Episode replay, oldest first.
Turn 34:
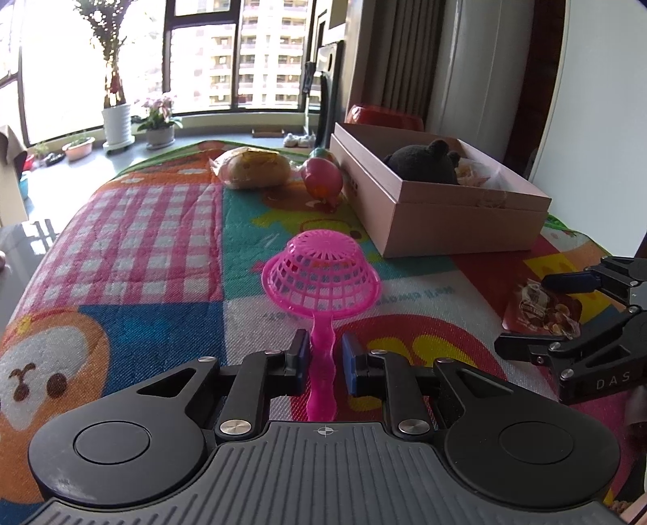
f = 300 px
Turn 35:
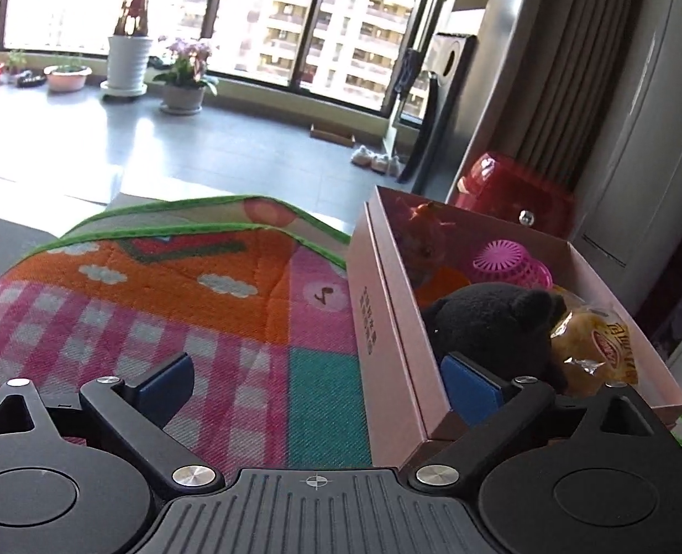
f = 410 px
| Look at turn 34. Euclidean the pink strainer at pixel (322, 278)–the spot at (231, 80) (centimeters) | 292 |
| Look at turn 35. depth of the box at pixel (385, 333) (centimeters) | 21 |
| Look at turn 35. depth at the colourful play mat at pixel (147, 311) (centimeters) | 22 |
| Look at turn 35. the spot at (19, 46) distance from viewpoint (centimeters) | 216 |
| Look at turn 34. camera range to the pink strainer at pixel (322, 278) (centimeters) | 17 |
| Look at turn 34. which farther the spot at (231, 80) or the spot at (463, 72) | spot at (231, 80) |
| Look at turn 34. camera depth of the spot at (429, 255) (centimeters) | 26 |
